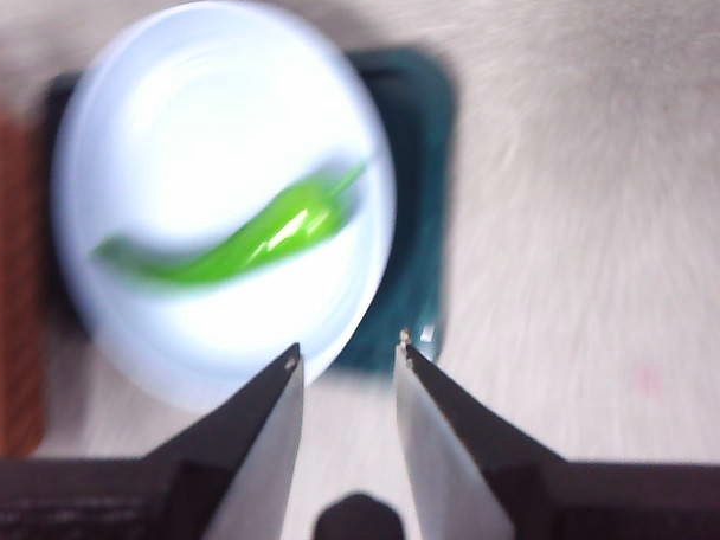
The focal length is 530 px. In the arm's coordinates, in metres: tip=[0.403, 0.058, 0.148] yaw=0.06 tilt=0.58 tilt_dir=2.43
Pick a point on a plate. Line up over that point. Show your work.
Plate: pixel (218, 101)
Going straight down, the gripper lands at: (473, 326)
Offset right in the image ≈ -0.126 m
Offset up in the image ≈ 0.112 m
Image right, in the arm's axes = (cos(yaw), sin(yaw)) = (cos(0.06), sin(0.06)) = (0.998, 0.060)
Image up, in the arm's axes = (-sin(yaw), cos(yaw)) = (-0.060, 0.998)
Move = offset right * image right + offset up * image up = -0.126 * (0.998, 0.060) + 0.112 * (-0.060, 0.998) = (-0.132, 0.104) m
Goal = tip + move = (0.403, 0.058) + (-0.132, 0.104) = (0.271, 0.162) m
Length of the move = sqrt((-0.132)^2 + 0.104^2) = 0.168 m
Already lined up (within 0.02 m)? 0.168 >= 0.02, so no
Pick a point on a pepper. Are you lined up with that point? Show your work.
Pepper: pixel (310, 211)
Going straight down, the gripper lands at: (473, 326)
Offset right in the image ≈ -0.060 m
Offset up in the image ≈ 0.051 m
Image right, in the arm's axes = (cos(yaw), sin(yaw)) = (cos(0.06), sin(0.06)) = (0.998, 0.060)
Image up, in the arm's axes = (-sin(yaw), cos(yaw)) = (-0.060, 0.998)
Move = offset right * image right + offset up * image up = -0.060 * (0.998, 0.060) + 0.051 * (-0.060, 0.998) = (-0.063, 0.047) m
Goal = tip + move = (0.403, 0.058) + (-0.063, 0.047) = (0.340, 0.105) m
Length of the move = sqrt((-0.063)^2 + 0.047^2) = 0.079 m
Lined up (within 0.02 m)? 0.079 >= 0.02, so no
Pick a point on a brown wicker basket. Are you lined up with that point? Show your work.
Brown wicker basket: pixel (2, 315)
Going straight down, the gripper lands at: (473, 326)
Offset right in the image ≈ -0.261 m
Offset up in the image ≈ -0.003 m
Image right, in the arm's axes = (cos(yaw), sin(yaw)) = (cos(0.06), sin(0.06)) = (0.998, 0.060)
Image up, in the arm's axes = (-sin(yaw), cos(yaw)) = (-0.060, 0.998)
Move = offset right * image right + offset up * image up = -0.261 * (0.998, 0.060) + (-0.003) * (-0.060, 0.998) = (-0.260, -0.019) m
Goal = tip + move = (0.403, 0.058) + (-0.260, -0.019) = (0.143, 0.039) m
Length of the move = sqrt((-0.260)^2 + (-0.019)^2) = 0.261 m
Lined up (within 0.02 m)? 0.261 >= 0.02, so no
